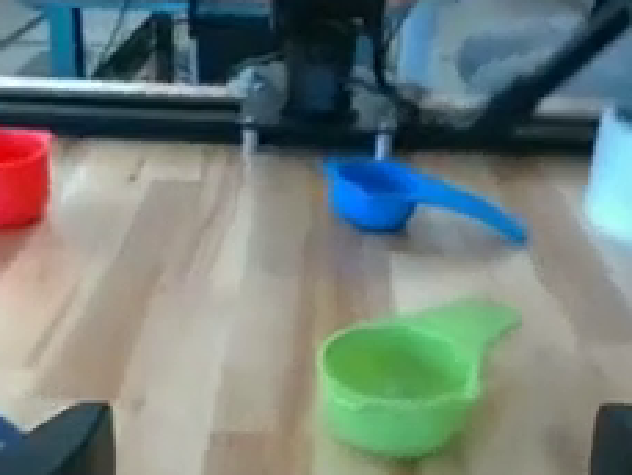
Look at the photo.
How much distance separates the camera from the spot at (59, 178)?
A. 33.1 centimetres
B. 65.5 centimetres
B. 65.5 centimetres
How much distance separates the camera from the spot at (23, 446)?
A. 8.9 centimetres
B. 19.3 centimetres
A. 8.9 centimetres
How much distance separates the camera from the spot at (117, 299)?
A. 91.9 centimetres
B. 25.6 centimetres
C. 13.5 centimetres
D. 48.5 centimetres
D. 48.5 centimetres
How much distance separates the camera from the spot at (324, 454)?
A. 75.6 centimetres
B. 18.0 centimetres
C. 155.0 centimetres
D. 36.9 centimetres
D. 36.9 centimetres
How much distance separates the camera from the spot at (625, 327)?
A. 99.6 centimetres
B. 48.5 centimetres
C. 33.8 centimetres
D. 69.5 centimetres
B. 48.5 centimetres
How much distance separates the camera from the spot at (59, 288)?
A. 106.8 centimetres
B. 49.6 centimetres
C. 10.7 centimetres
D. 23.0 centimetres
B. 49.6 centimetres
